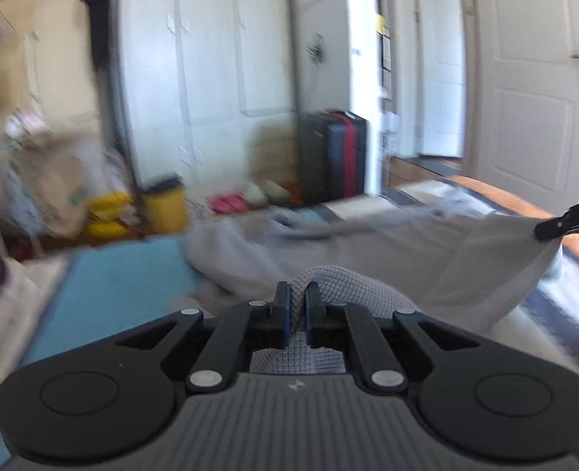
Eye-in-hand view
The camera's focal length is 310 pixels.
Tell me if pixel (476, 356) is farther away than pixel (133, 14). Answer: no
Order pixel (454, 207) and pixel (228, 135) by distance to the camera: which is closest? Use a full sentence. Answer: Of pixel (454, 207) and pixel (228, 135), the one in front from the camera's view is pixel (454, 207).
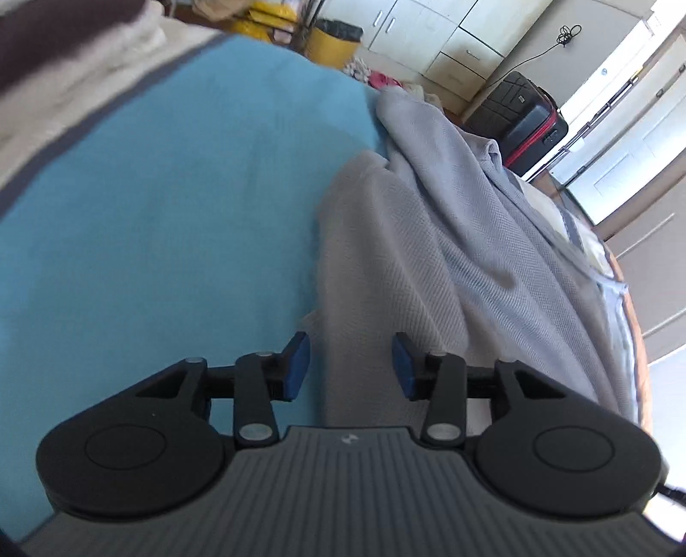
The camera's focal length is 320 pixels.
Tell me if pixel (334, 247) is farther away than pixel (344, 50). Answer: no
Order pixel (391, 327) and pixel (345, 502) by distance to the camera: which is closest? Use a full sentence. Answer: Of pixel (391, 327) and pixel (345, 502), the one in front from the camera's view is pixel (345, 502).
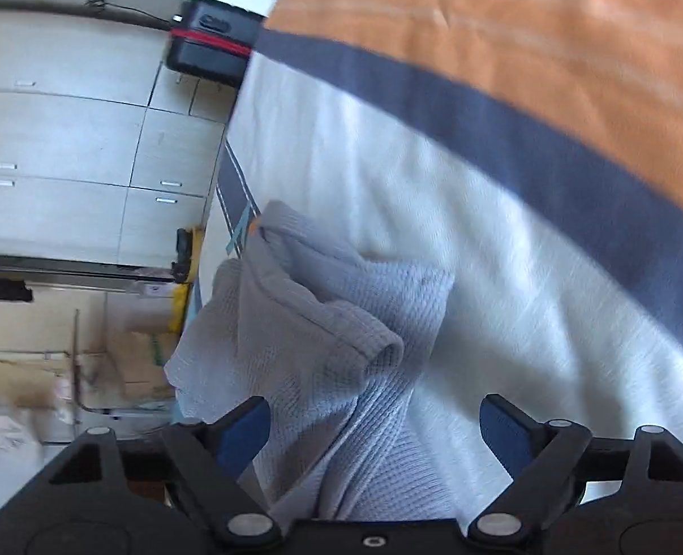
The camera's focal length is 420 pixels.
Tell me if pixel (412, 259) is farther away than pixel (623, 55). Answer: yes
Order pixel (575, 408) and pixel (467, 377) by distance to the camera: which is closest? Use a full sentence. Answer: Of pixel (575, 408) and pixel (467, 377), the one in front from the camera's view is pixel (575, 408).
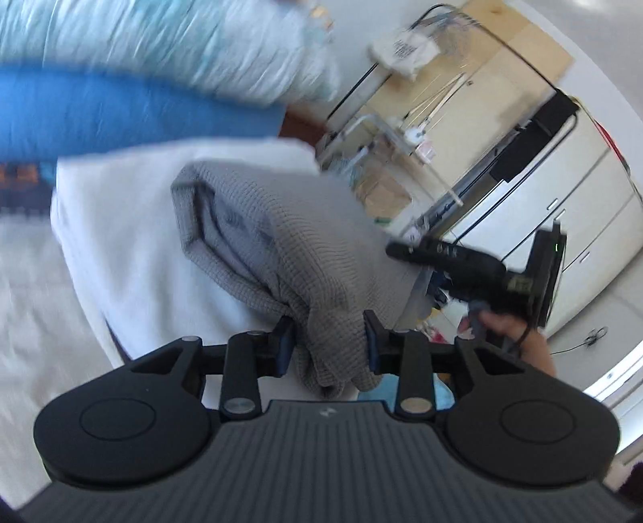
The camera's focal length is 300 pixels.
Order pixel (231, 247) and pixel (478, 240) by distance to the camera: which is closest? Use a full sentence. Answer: Of pixel (231, 247) and pixel (478, 240), the one in front from the camera's view is pixel (231, 247).
